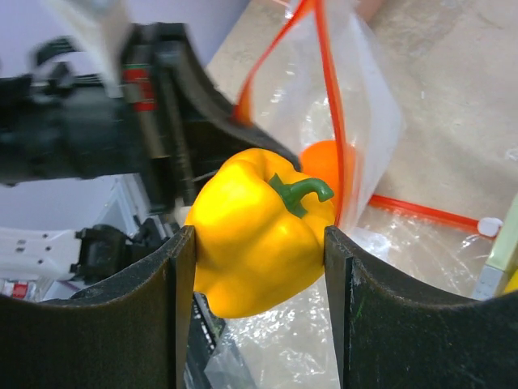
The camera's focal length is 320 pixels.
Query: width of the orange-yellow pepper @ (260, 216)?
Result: About 6.4 centimeters
